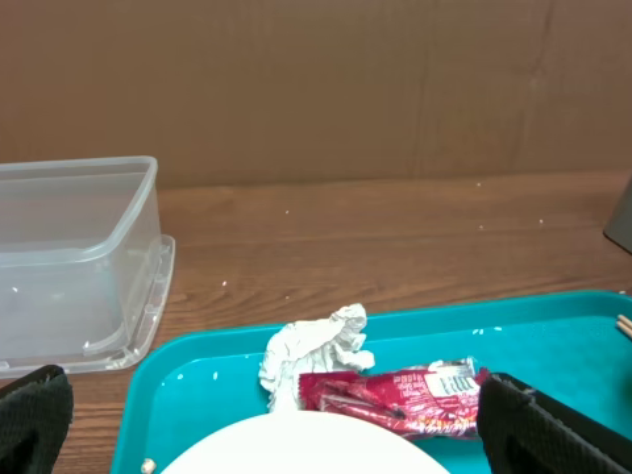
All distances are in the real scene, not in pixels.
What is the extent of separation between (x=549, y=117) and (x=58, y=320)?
2.088 ft

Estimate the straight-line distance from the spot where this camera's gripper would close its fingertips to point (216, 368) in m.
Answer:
0.236

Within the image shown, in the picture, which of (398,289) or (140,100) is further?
(140,100)

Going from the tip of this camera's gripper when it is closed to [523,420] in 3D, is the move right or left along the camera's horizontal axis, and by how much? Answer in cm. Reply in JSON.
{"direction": "right", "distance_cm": 4.8}

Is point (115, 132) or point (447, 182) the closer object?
point (115, 132)

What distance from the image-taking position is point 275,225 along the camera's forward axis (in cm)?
51.0

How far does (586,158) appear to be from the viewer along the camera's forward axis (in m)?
0.649

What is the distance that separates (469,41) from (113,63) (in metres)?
0.446

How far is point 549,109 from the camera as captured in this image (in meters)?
0.606

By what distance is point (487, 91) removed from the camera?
585 millimetres

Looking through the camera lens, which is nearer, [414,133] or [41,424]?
[41,424]

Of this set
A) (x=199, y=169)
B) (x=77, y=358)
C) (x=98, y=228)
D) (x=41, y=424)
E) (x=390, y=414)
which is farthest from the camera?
(x=199, y=169)

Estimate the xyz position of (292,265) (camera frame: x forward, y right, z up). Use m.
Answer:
(0.438, -0.025, -0.029)

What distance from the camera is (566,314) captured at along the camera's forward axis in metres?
0.369

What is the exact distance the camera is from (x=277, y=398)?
0.268 meters

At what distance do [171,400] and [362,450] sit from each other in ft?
0.439

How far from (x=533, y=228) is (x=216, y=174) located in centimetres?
40.8

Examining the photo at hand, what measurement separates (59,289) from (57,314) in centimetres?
2.5

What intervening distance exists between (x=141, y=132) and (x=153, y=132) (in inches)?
0.64

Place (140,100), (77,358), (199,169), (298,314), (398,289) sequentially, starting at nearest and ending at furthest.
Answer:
(77,358) < (298,314) < (398,289) < (140,100) < (199,169)

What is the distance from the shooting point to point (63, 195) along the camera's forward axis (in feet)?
1.332

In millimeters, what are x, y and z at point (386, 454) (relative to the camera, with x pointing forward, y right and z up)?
(236, 38, -119)

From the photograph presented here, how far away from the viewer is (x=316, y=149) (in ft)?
1.965

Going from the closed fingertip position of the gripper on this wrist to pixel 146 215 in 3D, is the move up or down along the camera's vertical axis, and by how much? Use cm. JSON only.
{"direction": "up", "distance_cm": 5.2}

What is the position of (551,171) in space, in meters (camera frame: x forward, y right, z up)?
(0.653, 0.339, 0.095)

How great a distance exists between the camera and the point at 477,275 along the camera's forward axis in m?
0.427

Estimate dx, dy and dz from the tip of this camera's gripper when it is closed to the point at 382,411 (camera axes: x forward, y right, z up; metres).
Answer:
(0.167, 0.049, -0.071)
